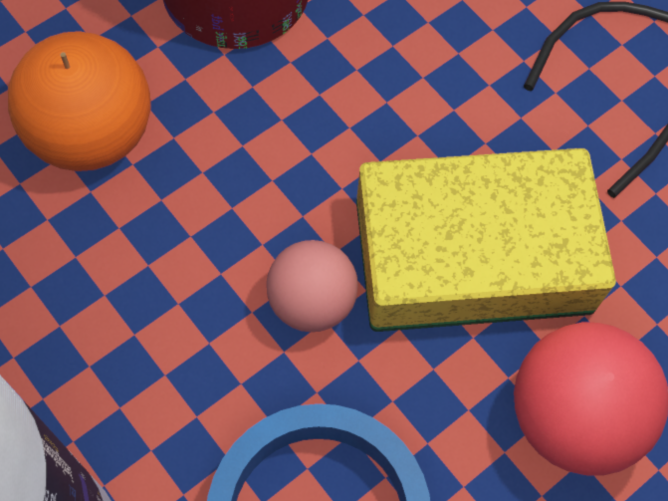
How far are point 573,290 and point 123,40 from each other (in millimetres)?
273

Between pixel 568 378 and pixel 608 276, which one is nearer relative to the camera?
pixel 568 378

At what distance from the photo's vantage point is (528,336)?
51.6cm

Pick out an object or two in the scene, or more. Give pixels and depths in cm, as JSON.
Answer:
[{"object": "sponge", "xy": [482, 239], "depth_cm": 49.1}, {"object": "ball", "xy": [591, 398], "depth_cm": 43.7}]

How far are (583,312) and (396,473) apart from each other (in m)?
0.126

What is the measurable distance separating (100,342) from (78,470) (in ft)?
0.392

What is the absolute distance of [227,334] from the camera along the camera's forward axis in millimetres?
512

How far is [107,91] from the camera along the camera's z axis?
1.629 feet

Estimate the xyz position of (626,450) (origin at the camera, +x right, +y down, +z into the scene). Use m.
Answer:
(0.122, 0.083, 0.443)

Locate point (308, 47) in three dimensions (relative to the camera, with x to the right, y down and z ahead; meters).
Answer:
(-0.014, -0.110, 0.577)

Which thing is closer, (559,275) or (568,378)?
(568,378)

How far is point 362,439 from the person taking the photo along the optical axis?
0.472 meters

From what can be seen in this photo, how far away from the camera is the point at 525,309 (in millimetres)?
503

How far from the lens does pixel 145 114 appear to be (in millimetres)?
519

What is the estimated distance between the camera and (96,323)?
20.17 inches

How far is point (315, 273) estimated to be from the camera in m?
0.479

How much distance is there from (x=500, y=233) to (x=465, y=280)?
2.9 cm
